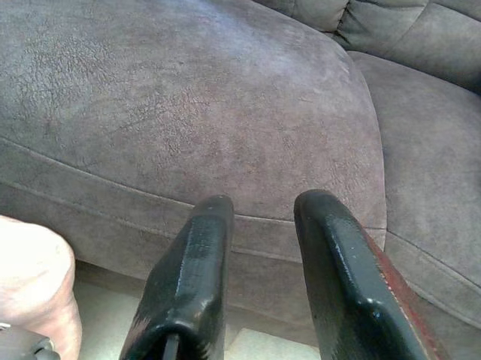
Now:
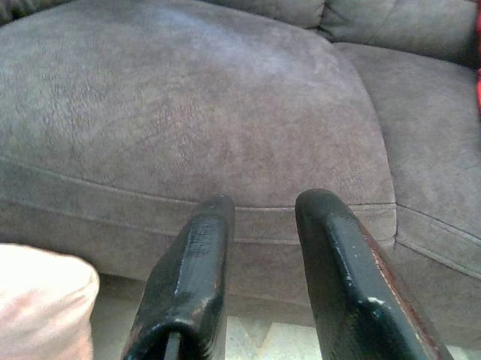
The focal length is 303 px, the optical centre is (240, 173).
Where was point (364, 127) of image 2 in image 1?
[365, 145]
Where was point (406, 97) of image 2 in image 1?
[413, 118]
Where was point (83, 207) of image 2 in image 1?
[52, 188]
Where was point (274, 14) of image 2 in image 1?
[292, 12]
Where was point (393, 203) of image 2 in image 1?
[383, 229]
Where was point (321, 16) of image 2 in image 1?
[339, 20]
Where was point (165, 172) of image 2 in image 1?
[146, 164]
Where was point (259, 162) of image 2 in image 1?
[248, 167]
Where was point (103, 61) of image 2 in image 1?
[97, 34]
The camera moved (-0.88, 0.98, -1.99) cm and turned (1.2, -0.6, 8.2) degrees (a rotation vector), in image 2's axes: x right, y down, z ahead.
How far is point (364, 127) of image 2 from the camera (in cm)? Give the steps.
Match in image 1: (365, 145)
Lens distortion: small
Corrected for the turn = (365, 145) rotated by (-1.2, 0.6, -8.2) degrees = (364, 133)
Disparity in y = 133 - 127 = 6 px, too small to triangulate
Estimated depth ≈ 36.0 cm
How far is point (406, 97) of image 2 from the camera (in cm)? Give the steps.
Match in image 1: (413, 118)
Lens distortion: small
Corrected for the turn = (413, 118) rotated by (-1.2, 0.6, -8.2) degrees = (407, 100)
Disparity in y = 100 - 97 = 3 px, too small to triangulate
Estimated depth ≈ 43.9 cm
